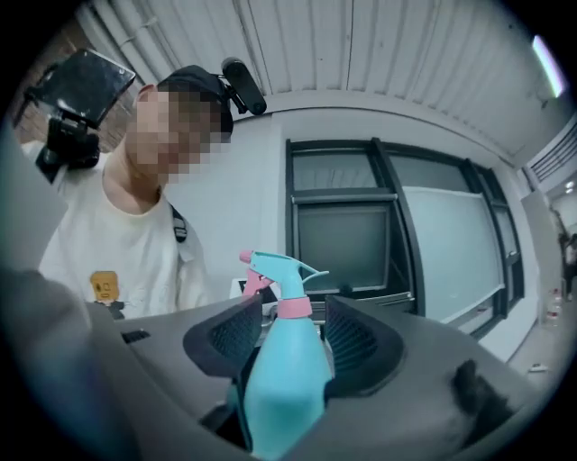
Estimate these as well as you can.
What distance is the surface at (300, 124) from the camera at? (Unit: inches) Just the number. 45.9
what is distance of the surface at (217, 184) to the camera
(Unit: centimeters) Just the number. 88.3
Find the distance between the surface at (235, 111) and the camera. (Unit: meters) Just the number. 0.968
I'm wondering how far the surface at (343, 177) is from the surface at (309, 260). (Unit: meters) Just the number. 0.898
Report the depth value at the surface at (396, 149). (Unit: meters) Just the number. 1.200
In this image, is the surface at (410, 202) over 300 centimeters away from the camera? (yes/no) no
